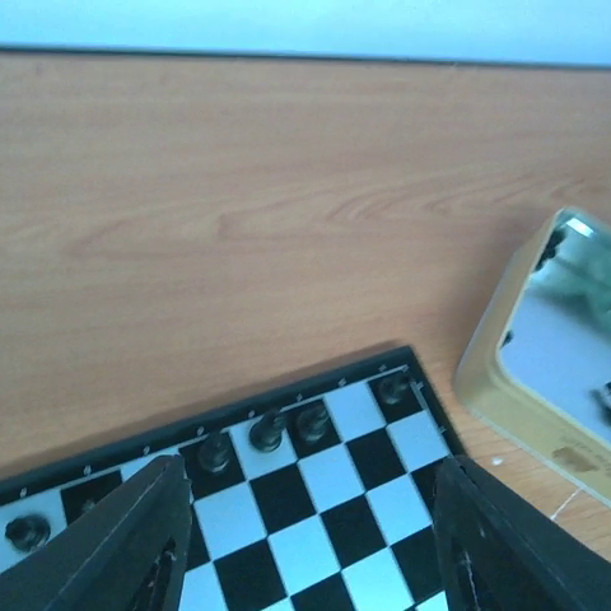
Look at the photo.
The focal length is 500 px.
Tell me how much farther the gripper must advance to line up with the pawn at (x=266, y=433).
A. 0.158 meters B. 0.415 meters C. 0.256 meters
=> A
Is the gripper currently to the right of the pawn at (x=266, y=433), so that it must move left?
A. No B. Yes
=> B
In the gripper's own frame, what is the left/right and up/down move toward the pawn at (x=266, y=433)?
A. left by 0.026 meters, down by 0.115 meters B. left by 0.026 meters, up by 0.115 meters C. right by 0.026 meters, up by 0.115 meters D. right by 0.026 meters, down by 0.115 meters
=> A
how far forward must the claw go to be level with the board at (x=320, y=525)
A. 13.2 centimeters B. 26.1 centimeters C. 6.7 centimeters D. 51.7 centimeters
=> A
